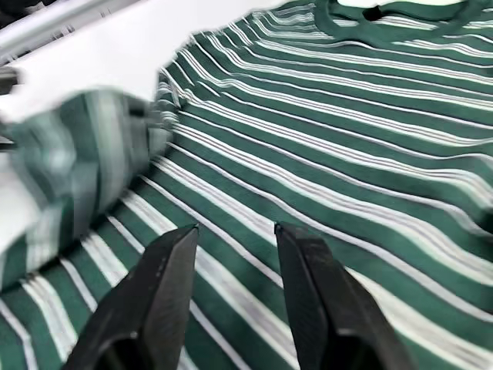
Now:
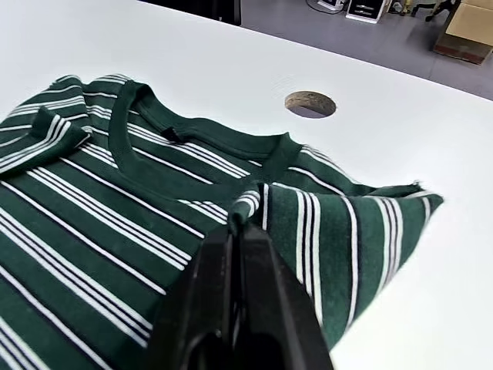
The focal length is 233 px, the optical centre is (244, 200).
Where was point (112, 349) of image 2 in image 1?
moved
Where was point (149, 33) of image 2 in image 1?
out of view
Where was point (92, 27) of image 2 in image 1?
out of view
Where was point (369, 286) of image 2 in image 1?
out of view
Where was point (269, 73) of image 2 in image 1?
out of view
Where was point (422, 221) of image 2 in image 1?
out of view
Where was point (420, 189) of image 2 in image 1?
out of view
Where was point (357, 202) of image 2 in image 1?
out of view
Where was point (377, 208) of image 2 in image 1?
out of view
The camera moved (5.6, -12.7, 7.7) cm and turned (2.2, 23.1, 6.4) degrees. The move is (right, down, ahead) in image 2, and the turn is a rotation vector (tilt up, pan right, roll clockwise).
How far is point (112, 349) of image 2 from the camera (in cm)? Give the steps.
Match in image 1: it moved, so can't triangulate
Estimated depth: about 10.4 cm
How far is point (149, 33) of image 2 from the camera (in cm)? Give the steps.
Match in image 1: out of view, so can't triangulate
Estimated depth: about 30.4 cm
